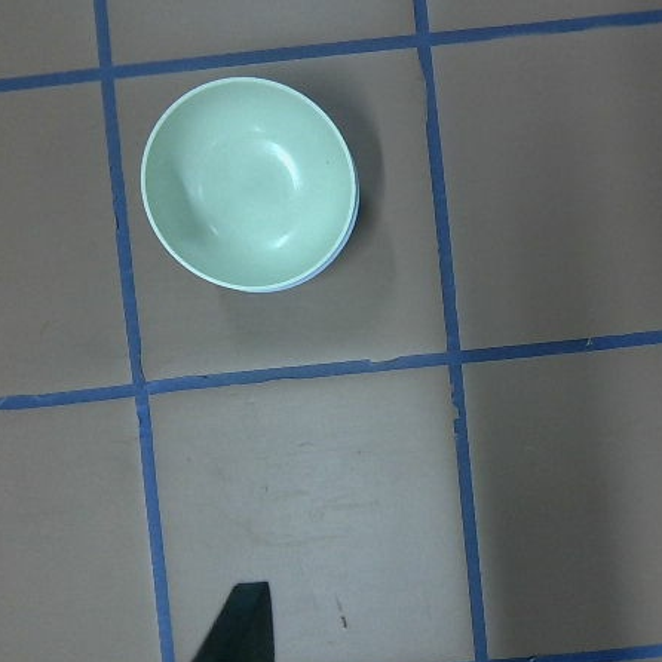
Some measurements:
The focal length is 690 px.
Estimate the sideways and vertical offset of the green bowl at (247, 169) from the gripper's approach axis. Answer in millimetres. Left 146 millimetres, up 148 millimetres.
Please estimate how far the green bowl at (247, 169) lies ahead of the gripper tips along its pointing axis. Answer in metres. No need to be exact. 0.37 metres.
